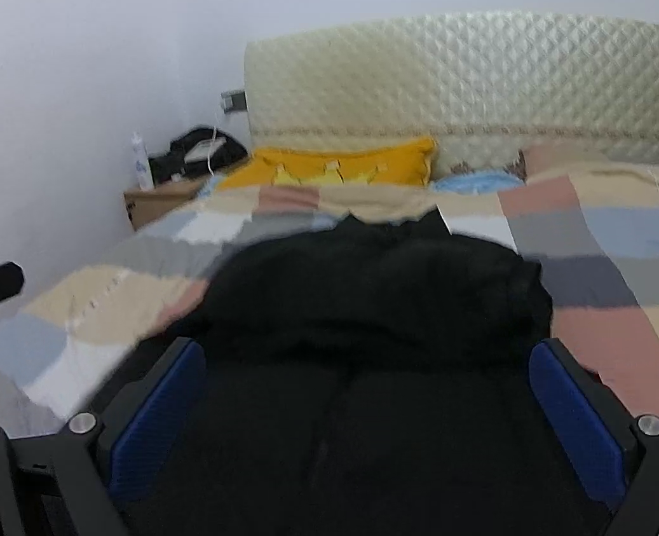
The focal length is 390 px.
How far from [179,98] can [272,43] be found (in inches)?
24.55

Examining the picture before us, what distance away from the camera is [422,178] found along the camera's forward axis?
1041 mm

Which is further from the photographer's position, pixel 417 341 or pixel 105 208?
pixel 105 208

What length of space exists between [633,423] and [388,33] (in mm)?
1228

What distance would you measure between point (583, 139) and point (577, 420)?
1.137m

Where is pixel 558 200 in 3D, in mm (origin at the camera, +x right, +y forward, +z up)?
(504, 748, 140)

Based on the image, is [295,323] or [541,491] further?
[295,323]

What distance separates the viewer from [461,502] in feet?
0.833

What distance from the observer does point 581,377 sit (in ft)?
0.281

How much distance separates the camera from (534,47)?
0.863m

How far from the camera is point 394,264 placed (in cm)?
44.4

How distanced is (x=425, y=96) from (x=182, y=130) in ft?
3.775

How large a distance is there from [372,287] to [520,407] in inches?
8.12

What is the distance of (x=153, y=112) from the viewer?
4.860 feet

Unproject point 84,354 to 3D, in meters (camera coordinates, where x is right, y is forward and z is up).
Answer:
(-0.410, 0.552, -0.153)

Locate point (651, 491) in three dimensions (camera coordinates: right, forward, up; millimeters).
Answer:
(57, 45, -44)

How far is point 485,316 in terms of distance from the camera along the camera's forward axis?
397 millimetres

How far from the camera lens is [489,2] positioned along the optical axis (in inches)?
35.94

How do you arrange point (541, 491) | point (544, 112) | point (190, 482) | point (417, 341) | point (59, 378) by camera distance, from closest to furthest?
point (541, 491) → point (190, 482) → point (417, 341) → point (59, 378) → point (544, 112)

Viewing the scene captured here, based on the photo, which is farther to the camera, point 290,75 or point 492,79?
point 290,75

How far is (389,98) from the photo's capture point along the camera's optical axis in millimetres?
1121

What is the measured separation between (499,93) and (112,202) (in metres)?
1.442

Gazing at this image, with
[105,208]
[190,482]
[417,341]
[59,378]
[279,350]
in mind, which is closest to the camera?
[190,482]
